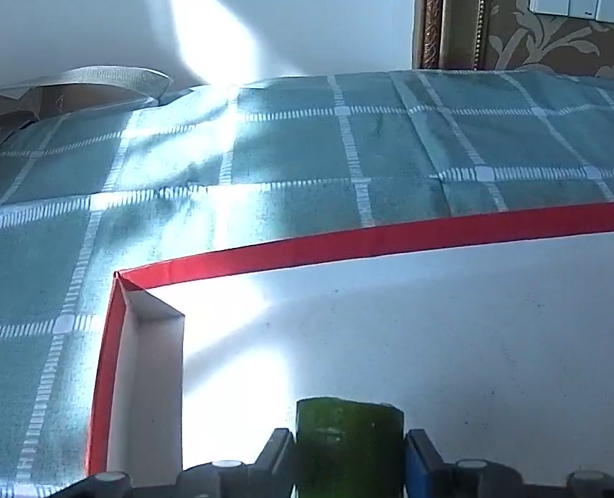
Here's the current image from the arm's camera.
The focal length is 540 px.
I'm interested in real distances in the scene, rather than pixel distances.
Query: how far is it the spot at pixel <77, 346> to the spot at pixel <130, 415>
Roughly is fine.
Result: about 6 centimetres
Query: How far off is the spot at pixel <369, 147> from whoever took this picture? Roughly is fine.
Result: about 39 centimetres
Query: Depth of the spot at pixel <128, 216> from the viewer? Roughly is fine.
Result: about 34 centimetres
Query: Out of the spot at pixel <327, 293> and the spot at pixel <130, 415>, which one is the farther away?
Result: the spot at pixel <327, 293>
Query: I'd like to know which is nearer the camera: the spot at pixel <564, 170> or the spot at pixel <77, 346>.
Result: the spot at pixel <77, 346>
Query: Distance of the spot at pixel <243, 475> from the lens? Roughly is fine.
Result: about 10 centimetres
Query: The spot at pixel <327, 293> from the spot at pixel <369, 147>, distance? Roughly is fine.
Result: about 16 centimetres
